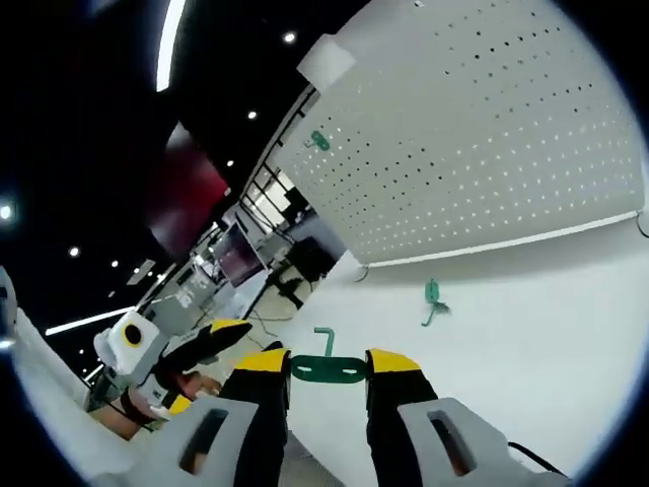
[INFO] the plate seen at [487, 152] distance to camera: 207 mm
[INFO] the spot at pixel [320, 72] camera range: 2070 mm
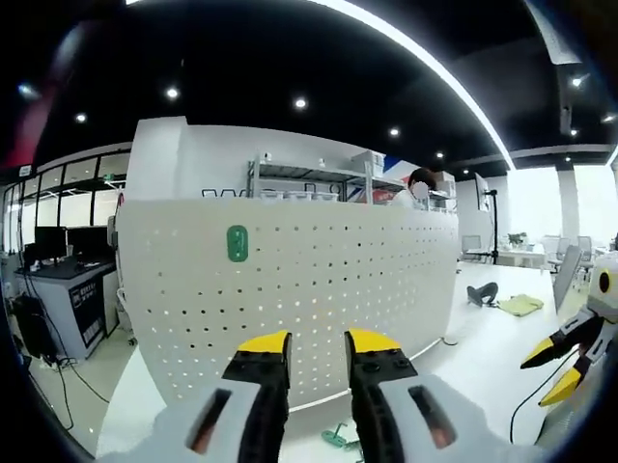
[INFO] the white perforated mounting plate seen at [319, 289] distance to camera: 287 mm
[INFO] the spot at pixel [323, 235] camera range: 287 mm
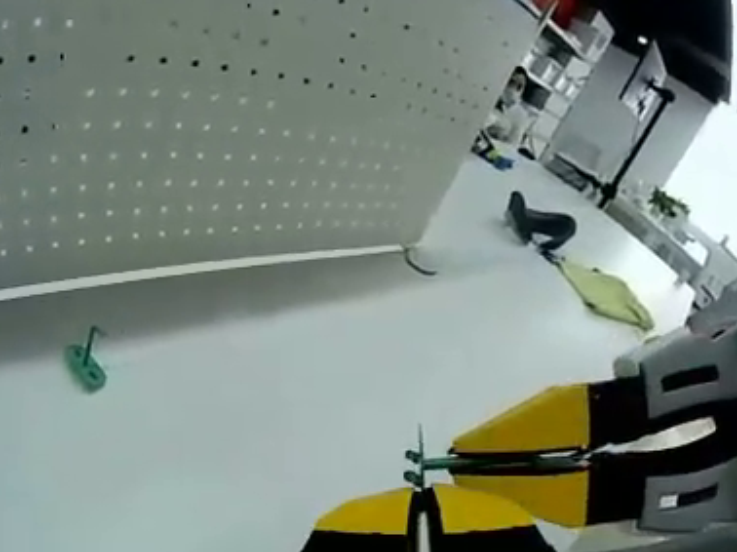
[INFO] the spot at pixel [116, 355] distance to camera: 283 mm
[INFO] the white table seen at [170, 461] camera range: 239 mm
